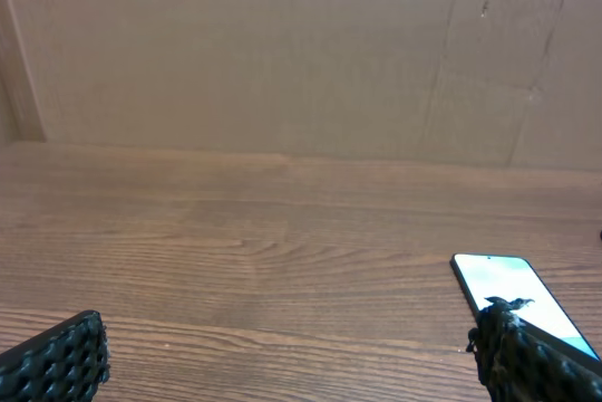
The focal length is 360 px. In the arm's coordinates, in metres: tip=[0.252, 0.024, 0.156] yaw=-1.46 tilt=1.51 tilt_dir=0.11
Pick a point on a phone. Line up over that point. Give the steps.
Phone: at (494, 275)
Going straight down, the gripper lands: below the image
Error right in the image ~ 0.215 m
Error up in the image ~ 0.204 m
Image right, in the arm's axes = (cos(yaw), sin(yaw)) = (cos(-1.46), sin(-1.46)) = (0.111, -0.994)
Image up, in the arm's axes = (-sin(yaw), cos(yaw)) = (0.994, 0.111)
Move = error right * image right + error up * image up = 0.215 * (0.111, -0.994) + 0.204 * (0.994, 0.111) = (0.227, -0.191) m
New position = tip + move = (0.252, 0.024) + (0.227, -0.191) = (0.479, -0.167) m
Distance to move = sqrt(0.227**2 + (-0.191)**2) = 0.297 m
Lined up to begin with (within 0.02 m)? 0.297 >= 0.02, so no
